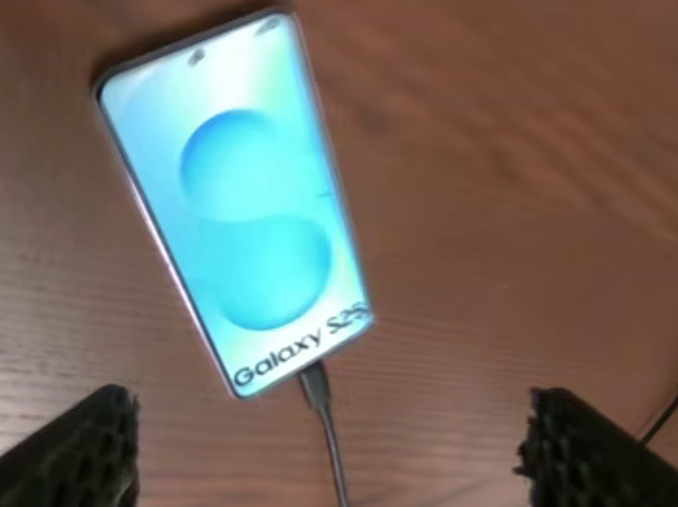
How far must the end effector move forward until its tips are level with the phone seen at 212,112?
Approximately 13.1 centimeters.
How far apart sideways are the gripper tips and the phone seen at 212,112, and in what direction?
Left 3.9 centimeters.
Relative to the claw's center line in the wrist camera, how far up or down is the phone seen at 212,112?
Up 0.7 centimeters.
